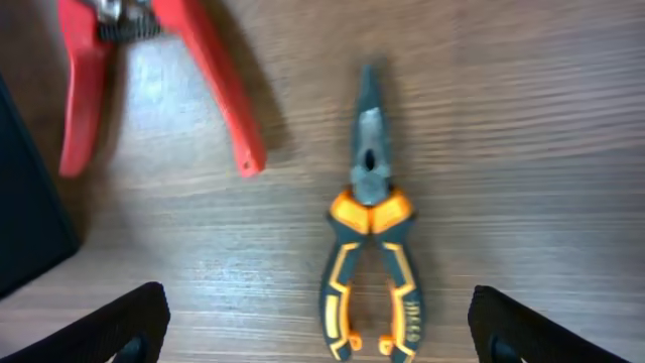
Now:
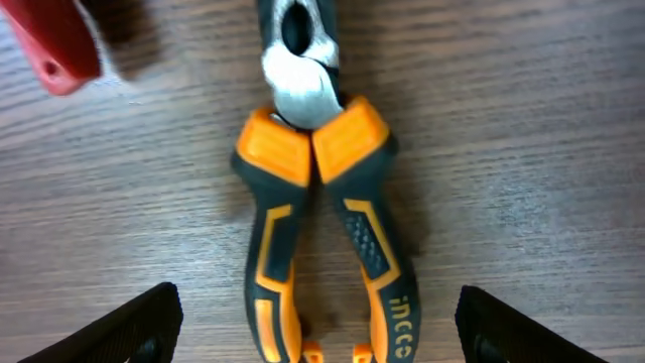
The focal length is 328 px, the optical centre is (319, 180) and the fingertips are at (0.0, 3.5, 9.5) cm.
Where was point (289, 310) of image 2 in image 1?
[345, 306]
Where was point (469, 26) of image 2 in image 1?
[459, 158]
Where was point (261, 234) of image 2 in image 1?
[336, 257]
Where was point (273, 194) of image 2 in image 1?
[347, 236]
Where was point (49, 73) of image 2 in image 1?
[245, 168]
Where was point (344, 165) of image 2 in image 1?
[386, 225]
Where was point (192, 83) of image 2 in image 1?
[307, 172]
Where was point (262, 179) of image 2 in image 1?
[342, 228]
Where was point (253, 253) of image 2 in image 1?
[329, 268]
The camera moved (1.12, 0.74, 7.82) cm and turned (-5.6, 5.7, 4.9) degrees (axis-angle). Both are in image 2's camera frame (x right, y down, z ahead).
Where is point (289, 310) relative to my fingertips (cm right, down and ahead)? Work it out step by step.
Match in image 1: (345, 306)
Lens distortion: small
Without the rotation = (345, 306) rotated by (5.6, -5.7, -4.9) degrees = (321, 269)
Parallax in y = 269 - 310 = -41 px
Pixels from centre = 269 - 180 = 89 px
Depth = (focal length * move down - pixels from centre * move ahead) / parallax = (328 * 0.74 - 89 * 7.82) / (-41) = (242.72 - 695.98) / (-41) = -453.26 / (-41) = 11.1 cm
Right of the camera = (x - centre x) * depth / focal length = (289 - 319) * 11.1 / 328 = -1.0 cm
Down from the camera = (y - centre y) * depth / focal length = (310 - 180) * 11.1 / 328 = 4.4 cm
Offset = (right, down, depth) - fingertips = (-1.0, 4.4, 11.1) - (0.0, 3.5, 9.5) = (-1.0, 0.9, 1.6) cm
Between the fingers? maybe
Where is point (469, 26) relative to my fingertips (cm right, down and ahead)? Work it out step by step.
Match in image 1: (459, 158)
Lens distortion: small
Without the rotation = (459, 158) rotated by (5.6, -5.7, -4.9) degrees = (420, 117)
Parallax in y = 117 - 26 = 91 px
Pixels from centre = 117 - 180 = -63 px
Depth = (focal length * move down - pixels from centre * move ahead) / parallax = (328 * 0.74 - (-63) * 7.82) / 91 = (242.72 - (-492.66)) / 91 = 735.38 / 91 = 8.1 cm
Right of the camera = (x - centre x) * depth / focal length = (469 - 319) * 8.1 / 328 = 3.7 cm
Down from the camera = (y - centre y) * depth / focal length = (26 - 180) * 8.1 / 328 = -3.8 cm
Offset = (right, down, depth) - fingertips = (3.7, -3.8, 8.1) - (0.0, 3.5, 9.5) = (3.7, -7.3, -1.4) cm
Between the fingers? no
